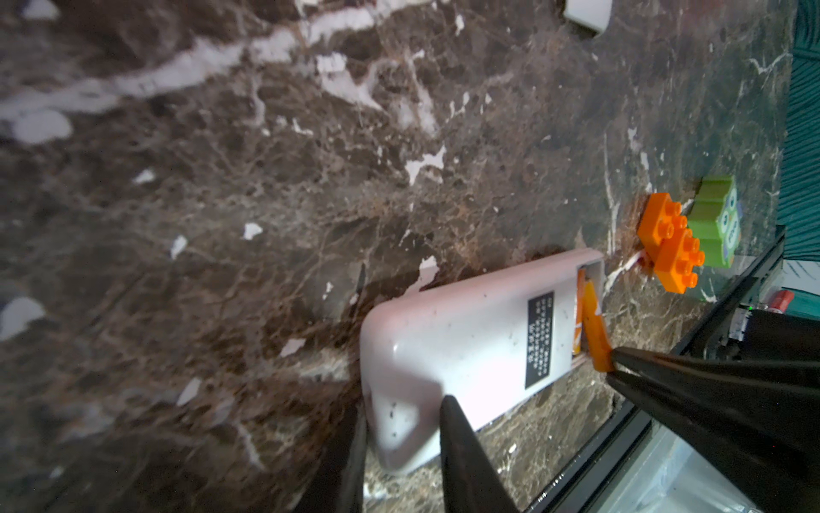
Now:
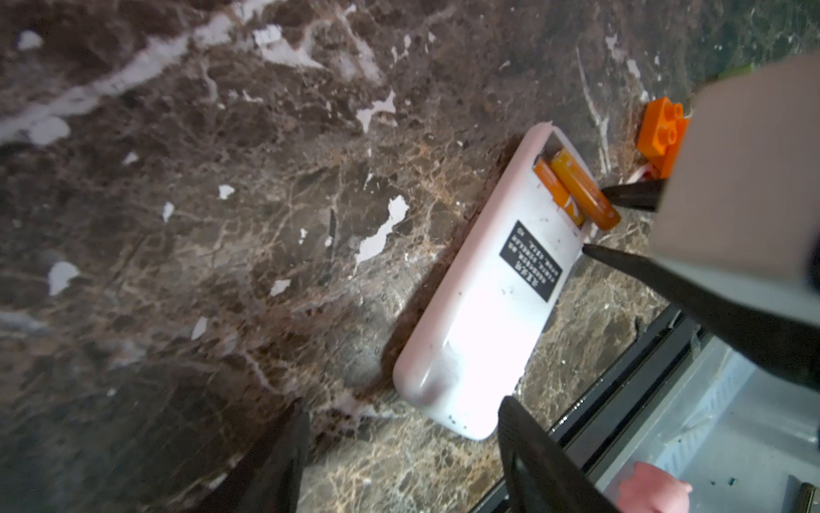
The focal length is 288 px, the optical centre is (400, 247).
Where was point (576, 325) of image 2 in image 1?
[566, 400]
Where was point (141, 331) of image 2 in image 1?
[113, 394]
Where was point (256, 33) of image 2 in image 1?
[320, 59]
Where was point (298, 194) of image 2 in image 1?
[331, 243]
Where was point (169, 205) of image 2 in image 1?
[181, 240]
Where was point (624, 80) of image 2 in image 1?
[636, 170]
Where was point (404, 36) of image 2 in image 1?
[464, 93]
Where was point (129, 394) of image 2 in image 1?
[81, 474]
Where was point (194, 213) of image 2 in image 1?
[209, 252]
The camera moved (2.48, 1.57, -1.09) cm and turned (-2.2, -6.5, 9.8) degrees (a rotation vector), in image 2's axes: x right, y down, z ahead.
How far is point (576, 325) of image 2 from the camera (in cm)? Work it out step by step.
Same point in image 1: (566, 400)
Lens distortion: small, but non-square pixels can throw off triangulation
Depth ≈ 17.1 cm
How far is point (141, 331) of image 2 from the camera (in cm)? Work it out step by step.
Same point in image 1: (113, 394)
Lens distortion: small, but non-square pixels can throw off triangulation
Depth ≈ 8.6 cm
